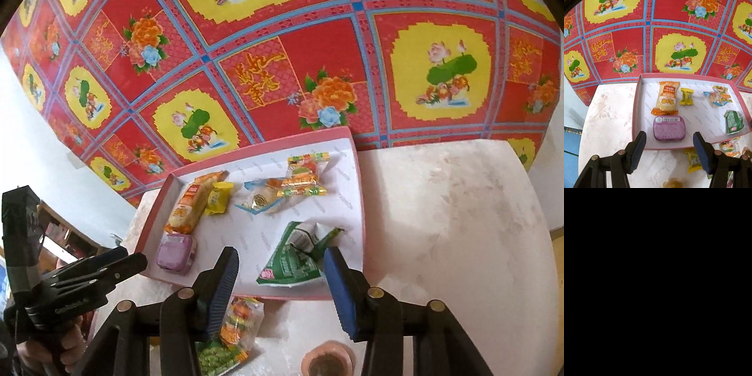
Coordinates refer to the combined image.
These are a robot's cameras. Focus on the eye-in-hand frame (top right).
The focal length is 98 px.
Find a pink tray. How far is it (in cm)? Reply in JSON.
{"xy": [741, 101], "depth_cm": 22.6}
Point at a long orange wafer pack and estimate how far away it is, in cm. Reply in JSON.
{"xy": [667, 98], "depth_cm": 19.8}
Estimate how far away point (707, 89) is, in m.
0.263
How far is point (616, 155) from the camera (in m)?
0.069
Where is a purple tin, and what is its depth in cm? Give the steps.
Pixel: (669, 127)
Edges: (652, 128), (685, 128)
Size in pixels = 685 - 652 = 33 px
Physical size ≈ 5.9 cm
Distance from the camera = focal length * physical size / size in pixels = 98 * 5.9 / 33 = 17.5 cm
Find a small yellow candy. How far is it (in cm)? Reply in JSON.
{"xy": [686, 96], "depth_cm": 21.5}
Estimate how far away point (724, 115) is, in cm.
22.1
